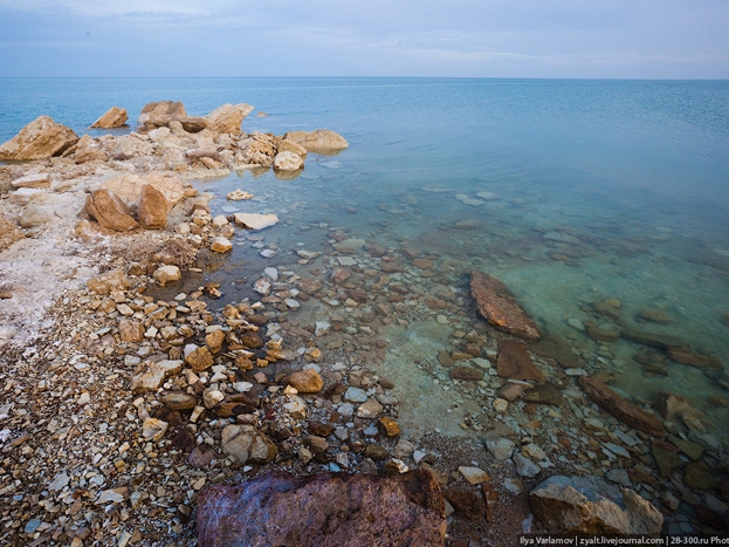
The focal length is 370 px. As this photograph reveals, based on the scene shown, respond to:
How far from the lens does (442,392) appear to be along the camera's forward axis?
15.7 ft

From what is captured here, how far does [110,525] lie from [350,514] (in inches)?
76.5

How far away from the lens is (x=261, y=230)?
978 centimetres

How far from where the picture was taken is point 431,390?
479 centimetres

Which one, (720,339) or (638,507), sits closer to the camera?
(638,507)

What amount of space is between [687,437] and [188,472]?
18.1 feet

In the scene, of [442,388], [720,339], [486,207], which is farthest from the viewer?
[486,207]

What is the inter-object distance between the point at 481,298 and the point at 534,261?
292cm

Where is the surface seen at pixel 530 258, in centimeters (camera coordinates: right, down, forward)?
(401, -37, 888)

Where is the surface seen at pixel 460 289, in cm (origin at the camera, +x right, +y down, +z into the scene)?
(189, 32, 723)

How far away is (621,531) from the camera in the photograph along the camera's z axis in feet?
10.2

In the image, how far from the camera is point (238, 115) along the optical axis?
930 inches

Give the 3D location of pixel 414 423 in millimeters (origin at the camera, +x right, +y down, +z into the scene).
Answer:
(585, 1742, 4266)

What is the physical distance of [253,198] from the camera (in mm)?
12455

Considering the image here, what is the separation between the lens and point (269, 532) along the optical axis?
95.2 inches

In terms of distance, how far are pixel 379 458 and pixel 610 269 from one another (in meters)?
7.41

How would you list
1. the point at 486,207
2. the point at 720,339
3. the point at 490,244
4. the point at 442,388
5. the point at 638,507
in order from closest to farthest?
the point at 638,507 < the point at 442,388 < the point at 720,339 < the point at 490,244 < the point at 486,207

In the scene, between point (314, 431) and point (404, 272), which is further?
point (404, 272)

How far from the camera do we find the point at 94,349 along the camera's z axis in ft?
15.6

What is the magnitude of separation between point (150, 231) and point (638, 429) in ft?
32.1

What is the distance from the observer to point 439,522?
99.7 inches

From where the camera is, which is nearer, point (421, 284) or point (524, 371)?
point (524, 371)

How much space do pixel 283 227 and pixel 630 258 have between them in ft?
29.1
